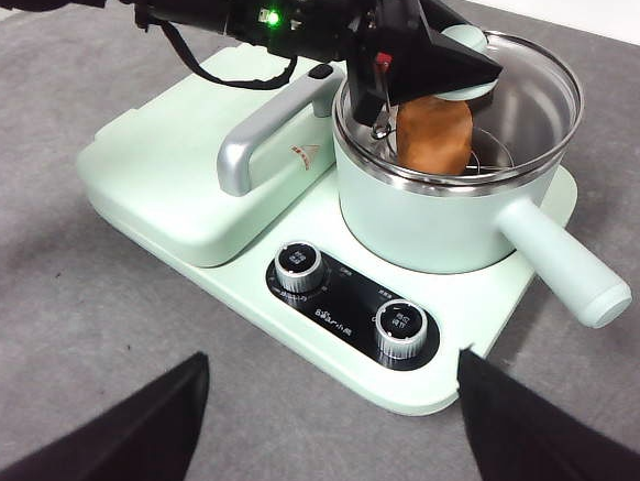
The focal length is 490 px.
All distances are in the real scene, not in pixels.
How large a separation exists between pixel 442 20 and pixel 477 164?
4.41 inches

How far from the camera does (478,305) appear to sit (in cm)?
33.7

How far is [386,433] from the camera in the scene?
341mm

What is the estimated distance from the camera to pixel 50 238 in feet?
1.565

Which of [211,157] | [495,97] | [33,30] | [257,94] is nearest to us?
[495,97]

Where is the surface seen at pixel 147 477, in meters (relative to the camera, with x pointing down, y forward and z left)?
(0.043, 0.091, 0.031)

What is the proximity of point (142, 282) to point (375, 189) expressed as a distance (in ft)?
0.767

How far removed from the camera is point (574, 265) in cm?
27.5

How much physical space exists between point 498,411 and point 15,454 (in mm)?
375

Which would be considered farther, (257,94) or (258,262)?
(257,94)

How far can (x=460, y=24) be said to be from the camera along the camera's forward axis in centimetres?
31.2

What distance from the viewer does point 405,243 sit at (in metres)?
0.340

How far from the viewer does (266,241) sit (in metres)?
0.383

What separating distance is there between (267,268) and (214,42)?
444 mm

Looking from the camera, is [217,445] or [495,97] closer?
[217,445]

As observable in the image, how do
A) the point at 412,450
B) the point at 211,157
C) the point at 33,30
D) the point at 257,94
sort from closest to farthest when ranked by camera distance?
the point at 412,450 → the point at 211,157 → the point at 257,94 → the point at 33,30

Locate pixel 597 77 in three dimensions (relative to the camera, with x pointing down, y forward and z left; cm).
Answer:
(-19.1, 57.9, -32.5)

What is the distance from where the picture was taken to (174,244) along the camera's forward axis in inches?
14.40

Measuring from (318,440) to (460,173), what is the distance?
21.0cm

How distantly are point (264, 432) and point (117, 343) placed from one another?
0.470ft

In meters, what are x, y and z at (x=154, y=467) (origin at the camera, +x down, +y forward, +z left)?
(0.042, 0.093, 0.031)

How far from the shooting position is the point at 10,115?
609 mm
